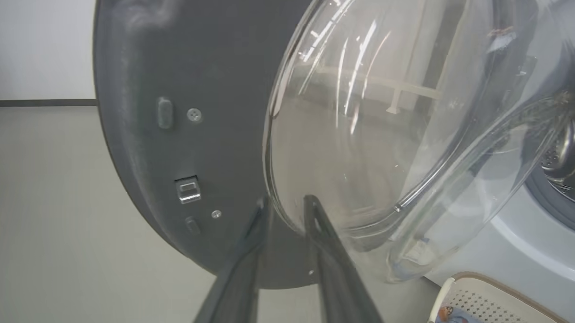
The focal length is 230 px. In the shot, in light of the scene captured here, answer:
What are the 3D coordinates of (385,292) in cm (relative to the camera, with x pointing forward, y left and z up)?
(53.1, -22.4, -29.9)

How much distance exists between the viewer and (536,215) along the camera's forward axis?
37.3 cm

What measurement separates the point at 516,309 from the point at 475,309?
73 millimetres

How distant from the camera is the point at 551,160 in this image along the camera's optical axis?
0.335 m

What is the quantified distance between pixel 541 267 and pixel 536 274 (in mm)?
21

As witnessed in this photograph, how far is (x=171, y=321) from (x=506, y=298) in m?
0.666

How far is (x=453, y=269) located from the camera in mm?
515

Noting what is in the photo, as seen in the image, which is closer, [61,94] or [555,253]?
[555,253]

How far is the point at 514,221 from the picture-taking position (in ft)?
1.300

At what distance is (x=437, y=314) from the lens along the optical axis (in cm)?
46.5

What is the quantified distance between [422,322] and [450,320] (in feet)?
0.196

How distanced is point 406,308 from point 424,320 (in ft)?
0.123

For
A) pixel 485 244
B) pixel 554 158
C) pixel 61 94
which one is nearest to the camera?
pixel 554 158

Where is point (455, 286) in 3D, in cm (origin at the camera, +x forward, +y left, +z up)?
(47.4, -34.7, -26.0)

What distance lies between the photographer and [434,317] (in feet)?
1.519

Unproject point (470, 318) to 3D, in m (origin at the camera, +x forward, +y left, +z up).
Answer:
(0.481, -0.390, -0.336)

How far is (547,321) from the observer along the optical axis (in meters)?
0.397

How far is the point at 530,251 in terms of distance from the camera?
0.394 metres

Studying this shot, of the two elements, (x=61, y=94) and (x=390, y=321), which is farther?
(x=61, y=94)

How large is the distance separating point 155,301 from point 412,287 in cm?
56.4

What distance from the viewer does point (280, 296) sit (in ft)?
1.711

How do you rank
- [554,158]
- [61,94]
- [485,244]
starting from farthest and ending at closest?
[61,94] > [485,244] > [554,158]
